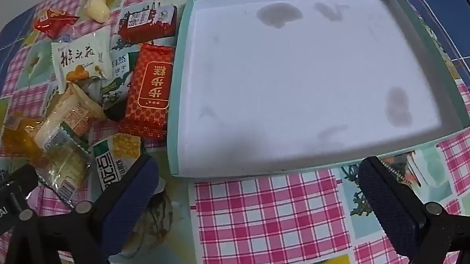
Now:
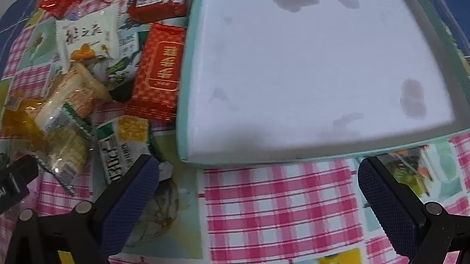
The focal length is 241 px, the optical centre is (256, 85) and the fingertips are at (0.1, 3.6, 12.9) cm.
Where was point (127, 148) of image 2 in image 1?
[122, 165]
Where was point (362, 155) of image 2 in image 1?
[348, 164]
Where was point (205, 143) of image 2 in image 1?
[196, 158]
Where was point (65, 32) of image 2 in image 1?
[60, 54]
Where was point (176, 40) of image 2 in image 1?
[165, 60]
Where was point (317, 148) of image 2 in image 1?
[304, 159]
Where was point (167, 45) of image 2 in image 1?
[157, 65]
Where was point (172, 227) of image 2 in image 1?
[167, 238]
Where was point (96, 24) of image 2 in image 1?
[89, 46]
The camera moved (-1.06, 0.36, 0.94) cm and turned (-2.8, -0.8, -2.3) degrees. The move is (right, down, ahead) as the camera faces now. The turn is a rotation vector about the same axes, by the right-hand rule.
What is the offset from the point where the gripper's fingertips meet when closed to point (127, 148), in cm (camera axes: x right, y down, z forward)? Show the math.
Match in image 1: (122, 165)
Lens distortion: too large to triangulate
Estimated depth ~ 17.4 cm
Right of the camera ~ -10.6 cm
Down from the camera ~ 5.2 cm
Offset = (right, down, depth) - fingertips = (-10.6, 5.2, 17.4) - (0.1, 3.6, 12.9) = (-10.7, 1.6, 4.5) cm
Between the fingers? no
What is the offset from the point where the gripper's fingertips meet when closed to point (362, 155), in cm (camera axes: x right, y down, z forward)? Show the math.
Match in image 1: (348, 164)
Lens distortion: too large to triangulate
Estimated depth ~ 16.8 cm
Right of the camera ~ 8.2 cm
Down from the camera ~ 5.4 cm
Offset = (right, down, depth) - fingertips = (8.2, 5.4, 16.8) - (0.1, 3.6, 12.9) = (8.1, 1.8, 3.9) cm
Between the fingers? no
